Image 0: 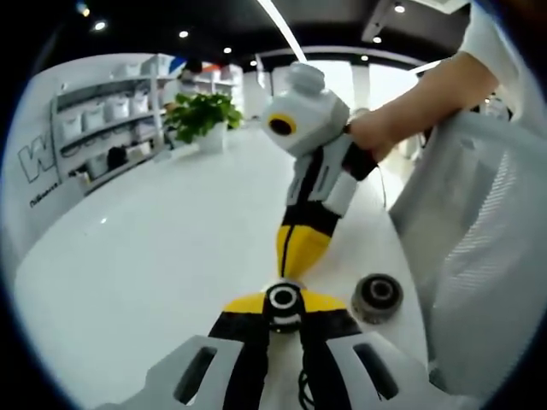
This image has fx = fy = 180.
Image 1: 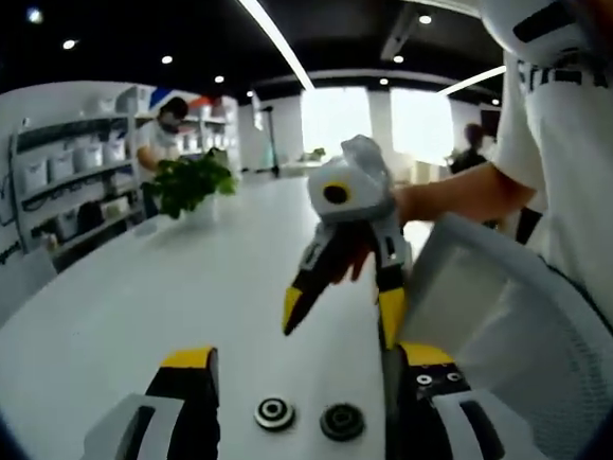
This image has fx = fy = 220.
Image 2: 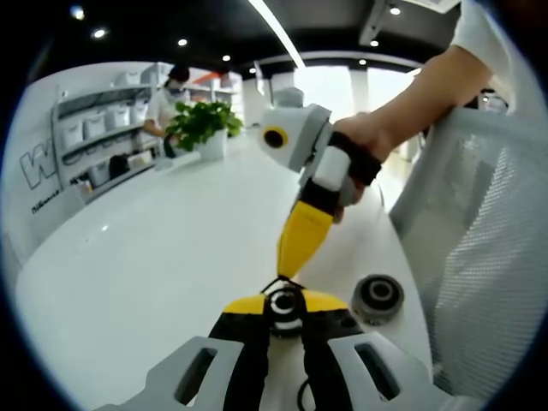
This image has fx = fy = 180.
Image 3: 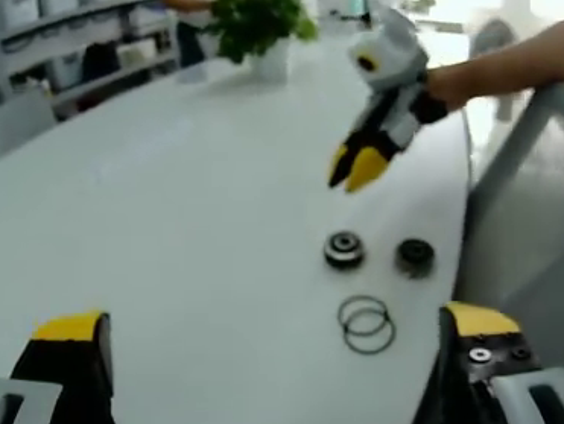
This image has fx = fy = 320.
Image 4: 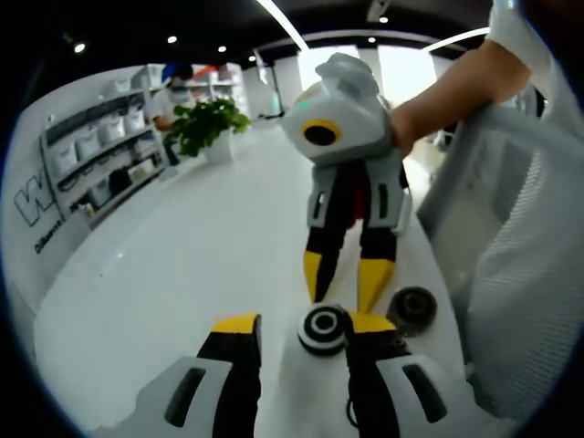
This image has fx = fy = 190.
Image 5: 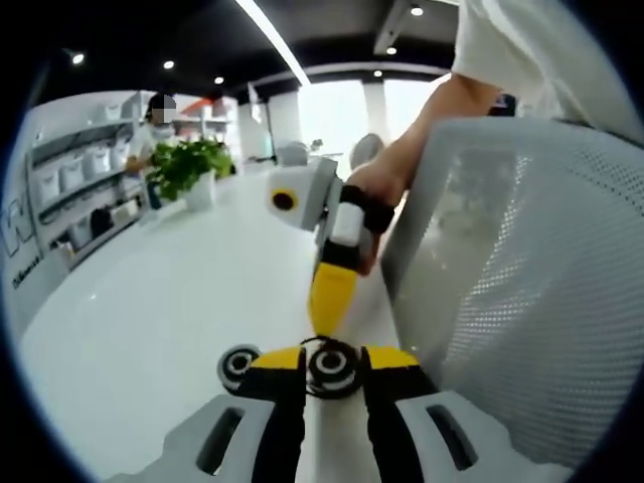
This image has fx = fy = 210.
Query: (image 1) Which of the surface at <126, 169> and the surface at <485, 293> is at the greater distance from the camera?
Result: surface at <126, 169>
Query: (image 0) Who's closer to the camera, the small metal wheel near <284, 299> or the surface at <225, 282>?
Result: small metal wheel near <284, 299>
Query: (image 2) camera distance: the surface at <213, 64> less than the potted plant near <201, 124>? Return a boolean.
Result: false
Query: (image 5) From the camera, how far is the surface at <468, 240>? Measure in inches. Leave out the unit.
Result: 6.3
